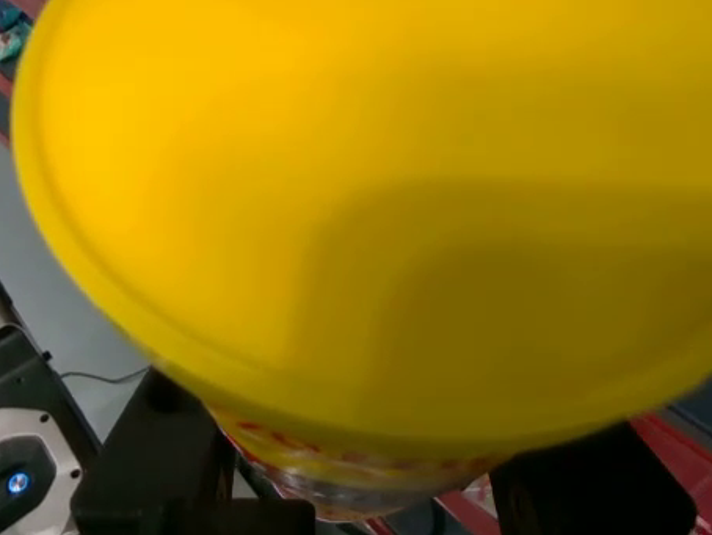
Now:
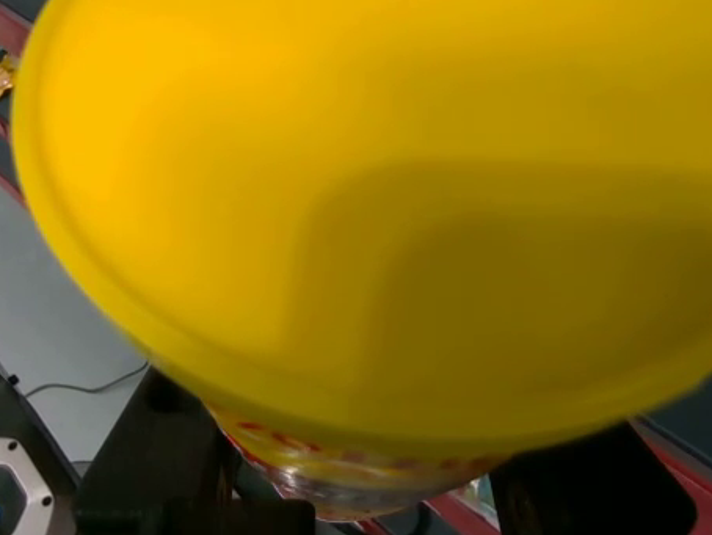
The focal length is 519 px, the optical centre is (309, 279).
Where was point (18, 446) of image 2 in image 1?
[49, 418]
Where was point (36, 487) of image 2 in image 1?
[66, 459]
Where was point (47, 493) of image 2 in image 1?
[76, 466]
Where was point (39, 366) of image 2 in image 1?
[65, 353]
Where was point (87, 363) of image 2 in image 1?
[110, 352]
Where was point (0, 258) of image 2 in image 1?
[32, 246]
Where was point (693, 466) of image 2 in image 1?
out of view
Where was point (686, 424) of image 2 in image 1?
out of view
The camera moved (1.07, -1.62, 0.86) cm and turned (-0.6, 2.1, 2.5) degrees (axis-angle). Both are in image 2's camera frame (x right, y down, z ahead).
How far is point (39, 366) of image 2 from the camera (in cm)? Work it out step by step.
Same point in image 1: (65, 353)
Lens distortion: small
Corrected for the turn = (65, 353) rotated by (0.6, -2.1, -2.5) degrees = (45, 360)
Parallax in x = 45 − 39 = 6 px, too small to triangulate
Depth ≈ 132.5 cm
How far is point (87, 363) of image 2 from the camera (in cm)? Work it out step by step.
Same point in image 1: (110, 352)
Lens distortion: small
Corrected for the turn = (110, 352) rotated by (0.6, -2.1, -2.5) degrees = (92, 357)
Parallax in y = 357 − 363 = -6 px, too small to triangulate
Depth ≈ 132.4 cm
